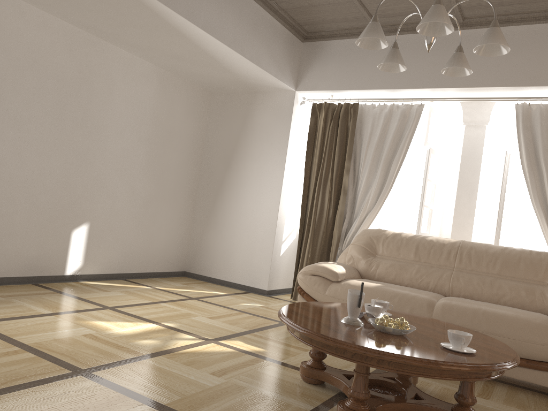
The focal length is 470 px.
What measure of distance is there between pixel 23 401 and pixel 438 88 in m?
4.13

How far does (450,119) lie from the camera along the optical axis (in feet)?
17.7

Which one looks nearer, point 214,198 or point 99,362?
point 99,362

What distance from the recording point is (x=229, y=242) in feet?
18.2

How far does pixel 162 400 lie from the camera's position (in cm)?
207

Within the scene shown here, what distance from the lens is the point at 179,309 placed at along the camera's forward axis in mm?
3940

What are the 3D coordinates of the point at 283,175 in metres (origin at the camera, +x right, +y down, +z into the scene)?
(0.11, -0.34, 5.28)

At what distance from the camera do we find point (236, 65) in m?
4.69

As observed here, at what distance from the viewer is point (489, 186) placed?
5.03 meters

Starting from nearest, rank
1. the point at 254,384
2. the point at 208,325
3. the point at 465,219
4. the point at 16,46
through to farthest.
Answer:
the point at 254,384 → the point at 208,325 → the point at 16,46 → the point at 465,219

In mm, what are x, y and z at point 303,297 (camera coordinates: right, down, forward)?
(232, 717, 3705)

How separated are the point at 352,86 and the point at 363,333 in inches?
133

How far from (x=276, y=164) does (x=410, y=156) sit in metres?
1.61

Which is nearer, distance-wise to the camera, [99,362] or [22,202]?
[99,362]

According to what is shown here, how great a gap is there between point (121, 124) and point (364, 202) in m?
2.62

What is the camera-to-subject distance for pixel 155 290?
15.2ft

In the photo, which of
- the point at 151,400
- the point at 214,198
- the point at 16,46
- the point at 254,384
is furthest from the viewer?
the point at 214,198

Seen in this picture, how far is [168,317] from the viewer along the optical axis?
3.61m

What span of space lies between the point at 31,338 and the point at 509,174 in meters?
4.37

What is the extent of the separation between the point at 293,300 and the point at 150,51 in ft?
9.73

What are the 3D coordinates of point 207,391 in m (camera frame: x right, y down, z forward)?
(-0.31, 0.88, 2.24)

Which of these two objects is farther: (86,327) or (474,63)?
(474,63)

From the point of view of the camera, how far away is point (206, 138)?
5.89 metres
